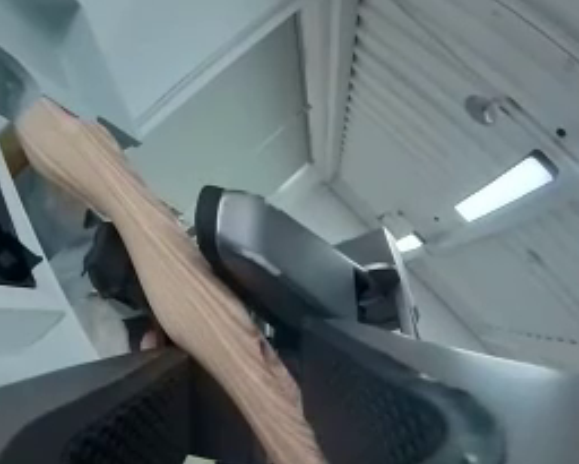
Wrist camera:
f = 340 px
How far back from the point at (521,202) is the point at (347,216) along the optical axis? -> 10.5 ft.
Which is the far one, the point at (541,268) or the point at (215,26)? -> The point at (541,268).
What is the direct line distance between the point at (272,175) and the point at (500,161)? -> 9.3 ft.
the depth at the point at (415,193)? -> 13.2 ft.
